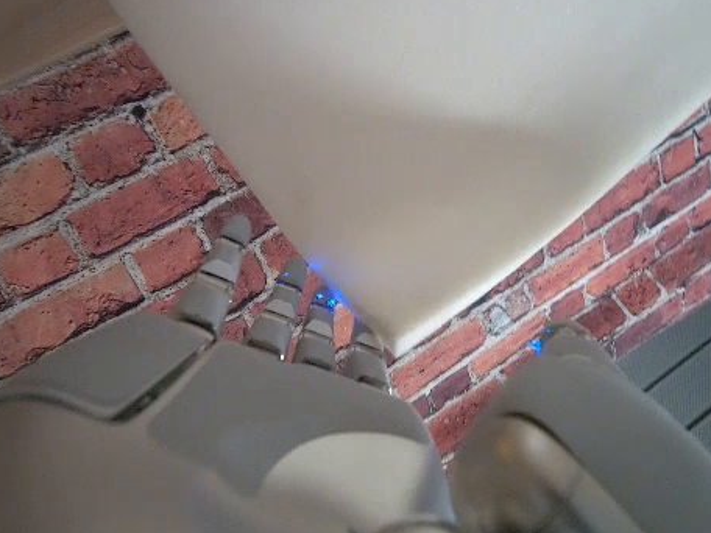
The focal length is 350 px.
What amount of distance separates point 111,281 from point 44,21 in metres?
0.26

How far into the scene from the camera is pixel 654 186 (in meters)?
0.69

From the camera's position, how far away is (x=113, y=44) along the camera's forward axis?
16.68 inches

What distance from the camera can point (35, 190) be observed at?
1.361ft

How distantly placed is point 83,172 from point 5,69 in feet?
0.36

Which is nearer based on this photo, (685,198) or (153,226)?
(153,226)

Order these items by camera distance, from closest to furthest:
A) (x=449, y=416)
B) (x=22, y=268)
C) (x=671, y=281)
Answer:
(x=22, y=268) → (x=449, y=416) → (x=671, y=281)

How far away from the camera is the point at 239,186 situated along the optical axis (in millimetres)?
481

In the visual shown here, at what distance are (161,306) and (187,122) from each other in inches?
9.01

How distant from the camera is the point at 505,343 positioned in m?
0.65

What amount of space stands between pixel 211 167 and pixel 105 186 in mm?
129

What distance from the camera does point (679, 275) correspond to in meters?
0.74

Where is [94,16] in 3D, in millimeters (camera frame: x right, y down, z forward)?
(-279, -246, 374)

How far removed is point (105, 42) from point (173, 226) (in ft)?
0.69

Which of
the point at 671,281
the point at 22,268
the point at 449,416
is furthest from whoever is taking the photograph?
the point at 671,281

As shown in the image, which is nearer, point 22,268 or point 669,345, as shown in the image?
point 22,268

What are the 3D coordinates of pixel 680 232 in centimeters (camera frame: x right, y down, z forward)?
(67.7, -6.3, 74.3)

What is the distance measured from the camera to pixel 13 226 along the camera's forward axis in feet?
1.35

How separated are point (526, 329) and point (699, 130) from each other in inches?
19.57

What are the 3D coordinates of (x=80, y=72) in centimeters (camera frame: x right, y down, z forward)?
(-33.0, -21.4, 41.7)

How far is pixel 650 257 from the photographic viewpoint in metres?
0.74

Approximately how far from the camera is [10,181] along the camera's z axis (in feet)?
1.34
